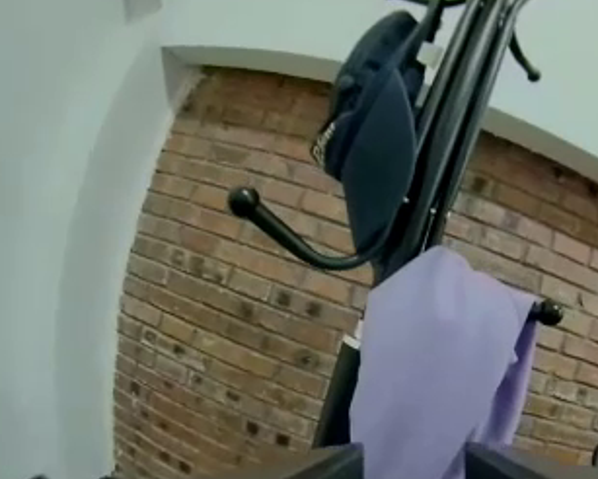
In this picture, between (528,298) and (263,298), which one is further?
(263,298)

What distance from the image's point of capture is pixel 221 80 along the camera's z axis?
86.6 cm

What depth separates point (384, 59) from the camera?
25.8cm

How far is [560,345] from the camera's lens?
0.468 metres

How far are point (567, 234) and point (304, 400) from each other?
2.505 ft

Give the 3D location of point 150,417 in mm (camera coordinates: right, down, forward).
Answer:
(-473, 487, 791)

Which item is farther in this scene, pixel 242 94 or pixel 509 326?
pixel 242 94

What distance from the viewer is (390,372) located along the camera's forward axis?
174mm

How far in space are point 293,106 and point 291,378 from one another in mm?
675

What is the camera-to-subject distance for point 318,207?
2.323 feet

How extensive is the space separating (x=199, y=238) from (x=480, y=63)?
2.355 feet

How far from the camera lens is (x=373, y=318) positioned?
20.1 centimetres

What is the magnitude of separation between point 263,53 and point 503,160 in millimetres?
606

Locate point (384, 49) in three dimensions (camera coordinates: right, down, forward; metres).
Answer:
(0.068, -0.185, 0.263)

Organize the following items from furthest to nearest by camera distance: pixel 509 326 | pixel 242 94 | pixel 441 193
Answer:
1. pixel 242 94
2. pixel 441 193
3. pixel 509 326

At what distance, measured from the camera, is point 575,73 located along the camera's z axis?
0.435 metres

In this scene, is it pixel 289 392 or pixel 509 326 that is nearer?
pixel 509 326

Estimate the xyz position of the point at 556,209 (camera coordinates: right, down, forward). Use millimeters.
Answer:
(587, -105, 527)

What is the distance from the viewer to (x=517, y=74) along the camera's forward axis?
1.564 feet

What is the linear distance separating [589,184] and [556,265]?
245 millimetres

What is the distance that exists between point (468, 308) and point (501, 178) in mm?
576

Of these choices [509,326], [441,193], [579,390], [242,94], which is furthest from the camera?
[242,94]

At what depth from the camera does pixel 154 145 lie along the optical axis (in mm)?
874
